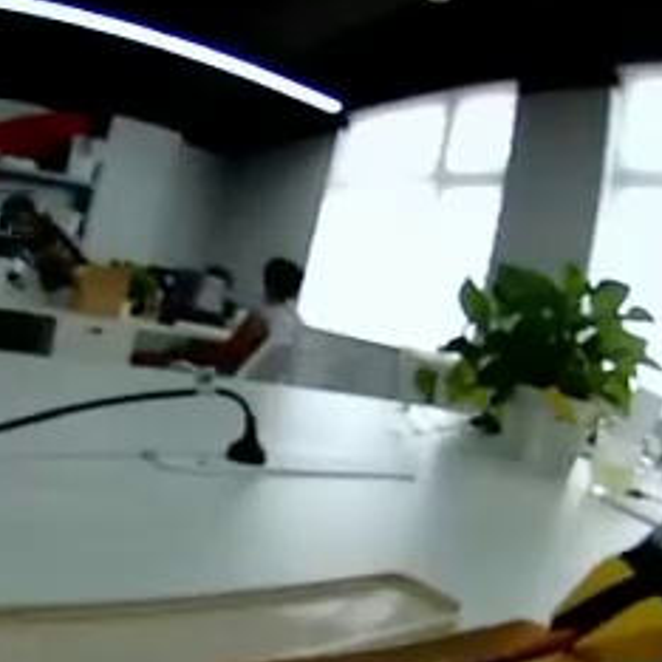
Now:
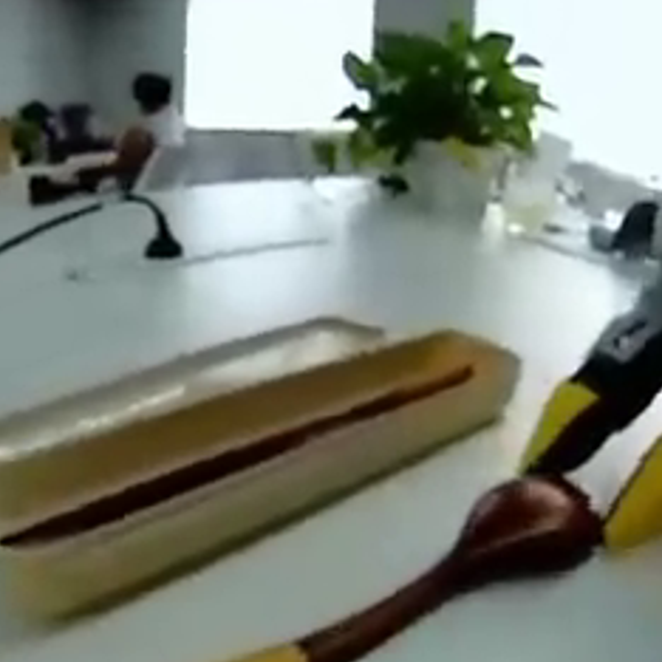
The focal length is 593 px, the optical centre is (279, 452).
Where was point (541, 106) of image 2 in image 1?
[645, 363]
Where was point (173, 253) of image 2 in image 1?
[256, 460]
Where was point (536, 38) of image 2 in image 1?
[650, 290]
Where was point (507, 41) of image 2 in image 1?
[623, 291]
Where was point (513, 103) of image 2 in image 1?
[617, 357]
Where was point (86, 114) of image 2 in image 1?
[202, 284]
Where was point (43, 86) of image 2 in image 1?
[171, 243]
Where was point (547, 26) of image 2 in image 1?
[656, 275]
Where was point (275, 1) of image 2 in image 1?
[405, 213]
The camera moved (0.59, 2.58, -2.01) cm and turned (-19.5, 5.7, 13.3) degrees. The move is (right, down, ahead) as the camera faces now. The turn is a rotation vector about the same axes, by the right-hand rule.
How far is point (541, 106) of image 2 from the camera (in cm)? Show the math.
Same point in image 1: (645, 363)
Lens distortion: too large to triangulate
Depth by eye: about 84.0 cm
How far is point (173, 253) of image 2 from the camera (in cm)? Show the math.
Same point in image 1: (256, 460)
Lens distortion: too large to triangulate
Depth by eye: about 51.8 cm
